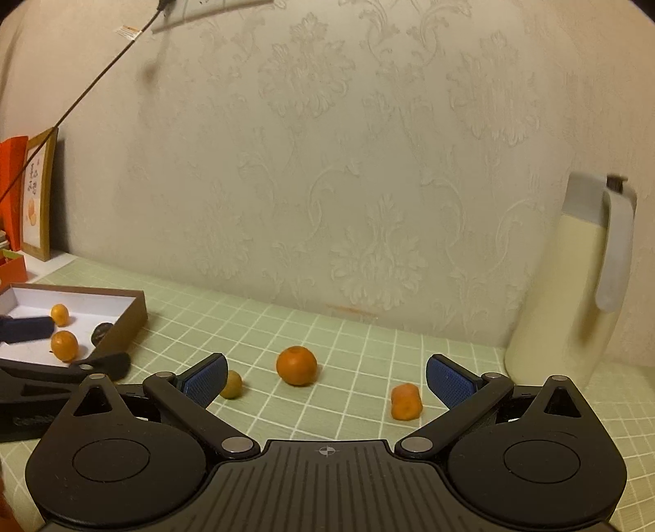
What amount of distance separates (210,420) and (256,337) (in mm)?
331

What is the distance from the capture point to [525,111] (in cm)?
29.8

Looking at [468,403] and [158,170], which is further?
[158,170]

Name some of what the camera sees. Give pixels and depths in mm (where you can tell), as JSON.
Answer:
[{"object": "olive fruit", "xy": [231, 384]}, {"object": "cream jug", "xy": [573, 295], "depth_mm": 245}, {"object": "dark fruit", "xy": [101, 332]}, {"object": "oblong orange fruit", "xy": [405, 402], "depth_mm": 271}, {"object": "box", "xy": [123, 323], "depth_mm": 312}]

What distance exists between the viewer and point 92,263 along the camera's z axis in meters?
0.53

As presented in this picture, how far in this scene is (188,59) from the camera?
1.240 ft

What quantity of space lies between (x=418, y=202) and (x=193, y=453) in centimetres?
39.3

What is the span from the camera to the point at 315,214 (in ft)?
1.41

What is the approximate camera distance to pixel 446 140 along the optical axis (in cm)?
34.7

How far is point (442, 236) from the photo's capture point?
394 mm

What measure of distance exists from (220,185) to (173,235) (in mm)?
141

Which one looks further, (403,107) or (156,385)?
(403,107)

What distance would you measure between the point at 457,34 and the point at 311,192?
317 millimetres

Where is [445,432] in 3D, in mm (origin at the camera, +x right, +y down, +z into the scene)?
(27, 35, 61)

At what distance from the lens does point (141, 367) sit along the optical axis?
299 mm

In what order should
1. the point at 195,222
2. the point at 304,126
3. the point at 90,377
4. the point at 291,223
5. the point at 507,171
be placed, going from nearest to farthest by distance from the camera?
1. the point at 90,377
2. the point at 507,171
3. the point at 304,126
4. the point at 291,223
5. the point at 195,222

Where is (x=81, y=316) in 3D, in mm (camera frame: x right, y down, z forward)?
(-383, 53, 360)

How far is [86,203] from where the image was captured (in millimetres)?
543
